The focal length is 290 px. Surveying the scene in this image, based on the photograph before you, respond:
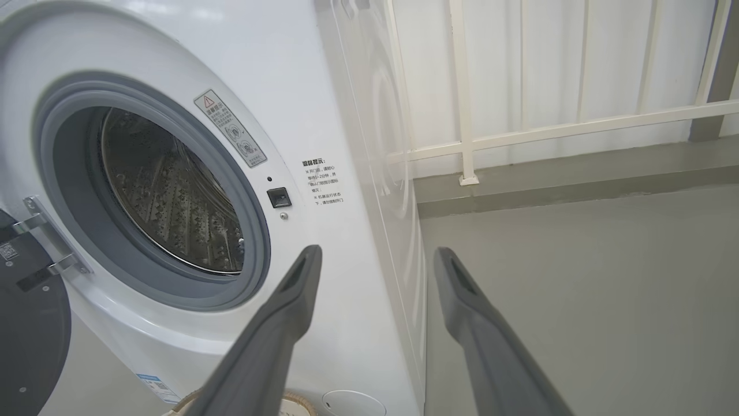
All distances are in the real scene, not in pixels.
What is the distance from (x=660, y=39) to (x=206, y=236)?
1.391 meters

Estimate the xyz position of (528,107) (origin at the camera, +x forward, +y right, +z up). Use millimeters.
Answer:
(947, 543, 338)

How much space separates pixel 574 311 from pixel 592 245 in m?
0.268

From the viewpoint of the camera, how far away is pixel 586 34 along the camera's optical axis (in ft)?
2.679

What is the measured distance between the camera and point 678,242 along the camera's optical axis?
68.3cm

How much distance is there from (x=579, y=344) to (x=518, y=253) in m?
0.308

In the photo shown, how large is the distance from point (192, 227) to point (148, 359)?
268mm

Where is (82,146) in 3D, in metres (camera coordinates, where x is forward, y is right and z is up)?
(0.366, -0.387, 0.082)

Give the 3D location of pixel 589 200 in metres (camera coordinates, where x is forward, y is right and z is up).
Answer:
(0.946, 0.752, 0.023)

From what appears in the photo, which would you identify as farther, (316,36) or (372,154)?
(372,154)

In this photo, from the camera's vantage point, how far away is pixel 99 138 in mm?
386

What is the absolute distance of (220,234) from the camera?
2.153 feet

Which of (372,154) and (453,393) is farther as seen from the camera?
(453,393)

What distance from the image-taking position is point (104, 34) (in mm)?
251

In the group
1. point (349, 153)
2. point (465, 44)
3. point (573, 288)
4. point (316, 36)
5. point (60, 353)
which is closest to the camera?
point (316, 36)

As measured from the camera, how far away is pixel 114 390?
68.0cm

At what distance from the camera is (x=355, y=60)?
0.918 ft

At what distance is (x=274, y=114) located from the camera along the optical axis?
0.801 ft

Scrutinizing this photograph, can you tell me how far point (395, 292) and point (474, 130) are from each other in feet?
2.718

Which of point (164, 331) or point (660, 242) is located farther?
point (660, 242)

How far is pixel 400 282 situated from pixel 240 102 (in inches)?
11.28

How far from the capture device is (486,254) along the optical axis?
83.3 centimetres

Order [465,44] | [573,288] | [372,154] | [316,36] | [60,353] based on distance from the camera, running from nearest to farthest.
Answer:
[316,36] < [372,154] < [60,353] < [573,288] < [465,44]
